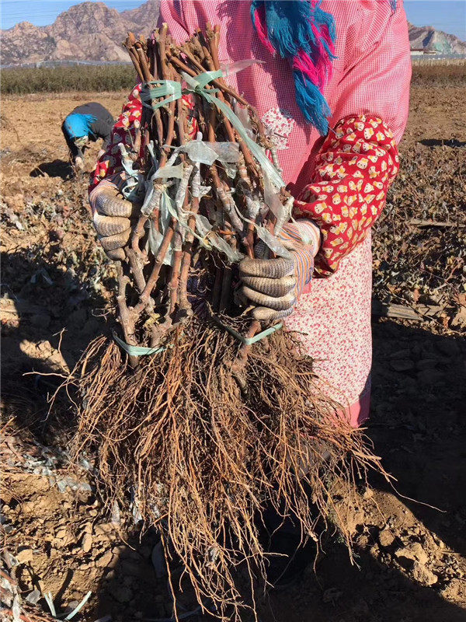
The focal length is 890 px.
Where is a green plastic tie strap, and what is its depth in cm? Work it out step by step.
Location: (215, 100)
Edges: (158, 80), (283, 183)
Apparent size = √((283 − 158)² + (183 − 80)²) = 162 px
Actual size ≈ 21.3 cm
Distance = focal length × actual size ÷ apparent size = 890 × 21.3 ÷ 162 = 117.0 cm
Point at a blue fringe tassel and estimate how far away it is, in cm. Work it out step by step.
Location: (311, 103)
Edges: (296, 71), (327, 133)
Apparent size = √((327 − 296)² + (133 − 71)²) = 69 px
Actual size ≈ 10.3 cm
Distance = focal length × actual size ÷ apparent size = 890 × 10.3 ÷ 69 = 132.9 cm
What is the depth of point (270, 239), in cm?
118.2
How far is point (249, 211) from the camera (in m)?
1.20
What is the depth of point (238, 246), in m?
1.25
